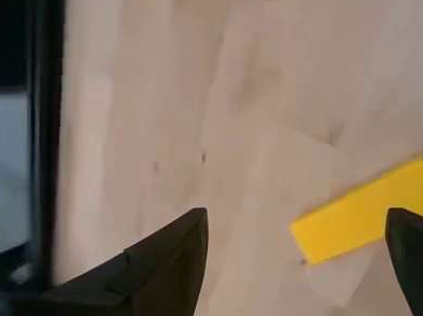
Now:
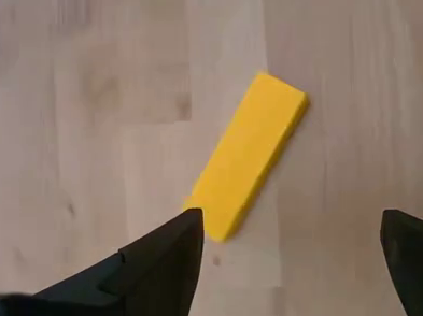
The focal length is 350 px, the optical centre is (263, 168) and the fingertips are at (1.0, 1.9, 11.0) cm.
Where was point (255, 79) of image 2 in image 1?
[411, 163]
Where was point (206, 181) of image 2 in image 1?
[317, 220]
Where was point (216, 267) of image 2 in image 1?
[302, 267]
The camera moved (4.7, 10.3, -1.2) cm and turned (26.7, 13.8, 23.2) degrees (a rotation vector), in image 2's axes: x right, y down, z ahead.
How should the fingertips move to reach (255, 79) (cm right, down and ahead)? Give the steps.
Match in image 1: (411, 163)
Lens distortion: small
Corrected for the turn = (411, 163) rotated by (-26.7, -13.8, -23.2) degrees = (346, 283)
Parallax in y = 283 - 79 = 204 px
Pixels from centre = 283 - 168 = 115 px
Depth = (focal length * move down - pixels from centre * move ahead) / parallax = (350 * 10.3 - 115 * (-1.2)) / 204 = (3605 - (-138)) / 204 = 3743 / 204 = 18.3 cm
Right of the camera = (x - centre x) * depth / focal length = (255 - 263) * 18.3 / 350 = -0.4 cm
Down from the camera = (y - centre y) * depth / focal length = (79 - 168) * 18.3 / 350 = -4.7 cm
Offset = (right, down, depth) - fingertips = (-0.4, -4.7, 18.3) - (1.0, 1.9, 11.0) = (-1.4, -6.6, 7.3) cm
If I closed now, would that point be between the fingertips? no
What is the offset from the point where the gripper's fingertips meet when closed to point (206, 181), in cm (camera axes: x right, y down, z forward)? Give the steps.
Match in image 1: (317, 220)
Lens distortion: small
Corrected for the turn = (317, 220) rotated by (-26.7, -13.8, -23.2) degrees = (291, 393)
Parallax in y = 393 - 181 = 212 px
Pixels from centre = 393 - 168 = 225 px
Depth = (focal length * move down - pixels from centre * move ahead) / parallax = (350 * 10.3 - 225 * (-1.2)) / 212 = (3605 - (-270)) / 212 = 3875 / 212 = 18.3 cm
Right of the camera = (x - centre x) * depth / focal length = (206 - 263) * 18.3 / 350 = -3.0 cm
Down from the camera = (y - centre y) * depth / focal length = (181 - 168) * 18.3 / 350 = 0.7 cm
Offset = (right, down, depth) - fingertips = (-3.0, 0.7, 18.3) - (1.0, 1.9, 11.0) = (-4.0, -1.2, 7.3) cm
If I closed now, would that point be between the fingertips? no
